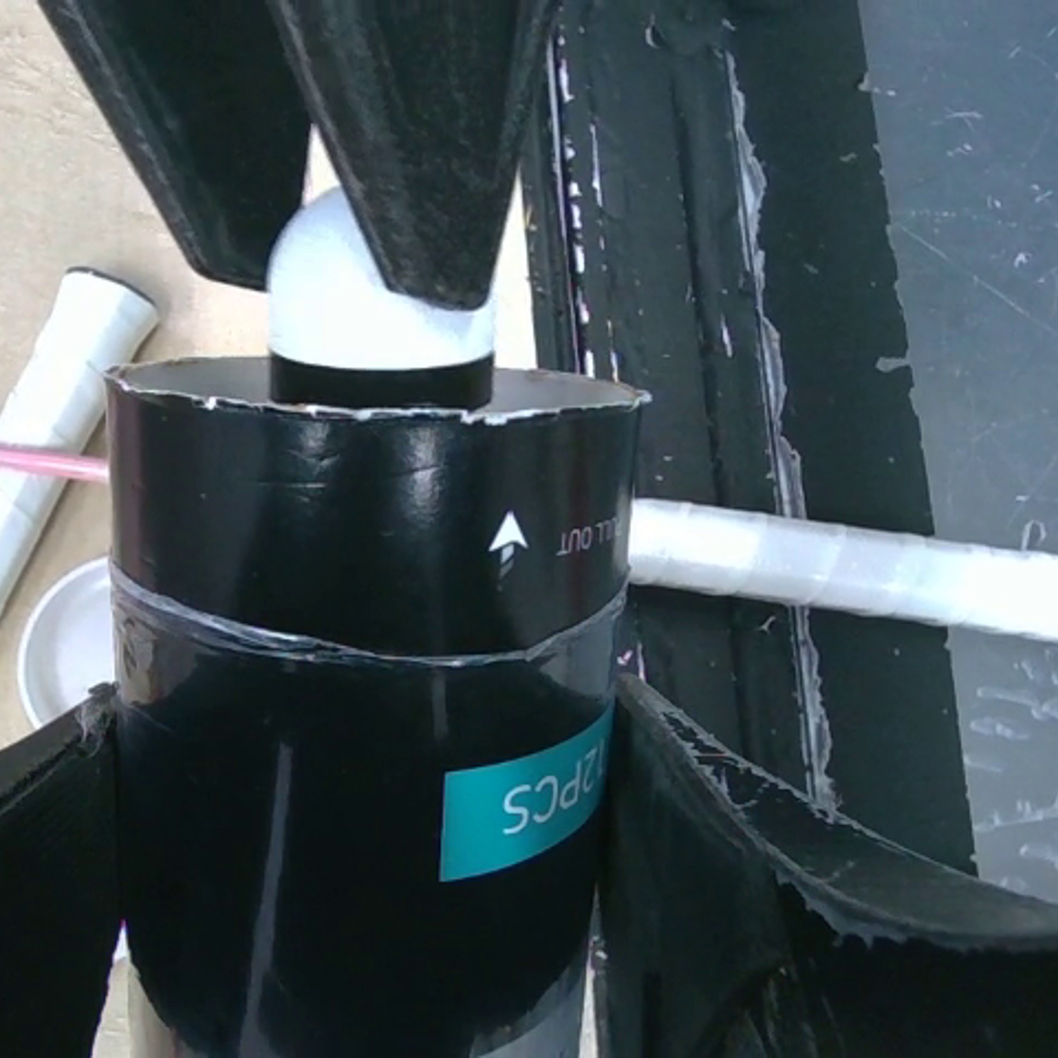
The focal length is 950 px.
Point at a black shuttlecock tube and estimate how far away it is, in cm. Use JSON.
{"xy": [371, 560], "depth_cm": 9.2}
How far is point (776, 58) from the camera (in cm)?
33.9
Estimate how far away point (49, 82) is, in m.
0.33
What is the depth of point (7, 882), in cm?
9.2
